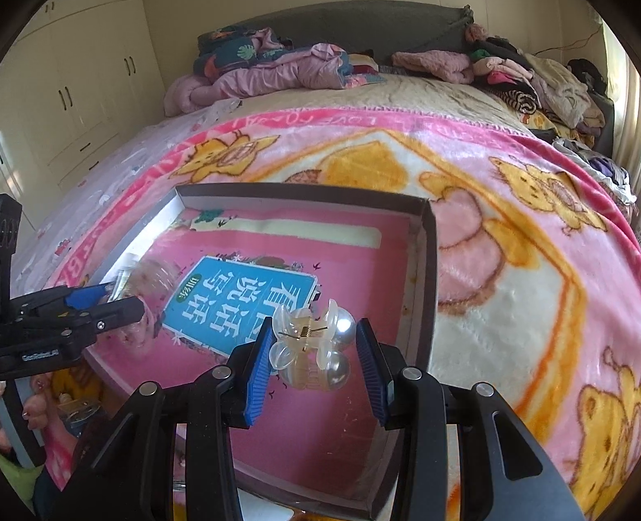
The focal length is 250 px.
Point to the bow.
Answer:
(151, 280)

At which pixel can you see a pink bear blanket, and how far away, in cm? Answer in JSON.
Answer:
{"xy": [503, 239], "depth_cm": 20.5}

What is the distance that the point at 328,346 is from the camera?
4.01 inches

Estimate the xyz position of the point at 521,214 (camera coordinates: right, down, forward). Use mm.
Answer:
(240, -55, 226)

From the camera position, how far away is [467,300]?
17.1cm

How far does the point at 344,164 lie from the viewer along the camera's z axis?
1.099 feet

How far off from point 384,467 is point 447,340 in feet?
0.318

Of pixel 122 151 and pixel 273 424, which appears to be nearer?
pixel 273 424

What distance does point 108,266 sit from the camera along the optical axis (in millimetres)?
203

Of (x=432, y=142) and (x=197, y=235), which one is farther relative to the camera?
(x=432, y=142)

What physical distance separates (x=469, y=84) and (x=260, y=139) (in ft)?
4.504

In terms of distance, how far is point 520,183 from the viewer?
278mm

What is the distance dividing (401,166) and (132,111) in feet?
8.795

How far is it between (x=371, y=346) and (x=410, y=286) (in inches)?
4.15

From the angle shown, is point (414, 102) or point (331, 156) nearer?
point (331, 156)

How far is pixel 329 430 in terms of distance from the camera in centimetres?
12.2

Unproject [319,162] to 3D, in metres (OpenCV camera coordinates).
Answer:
(-0.001, -0.141, 0.344)

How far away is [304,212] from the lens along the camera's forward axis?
24.7cm

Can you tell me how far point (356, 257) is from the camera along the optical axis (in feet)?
0.689
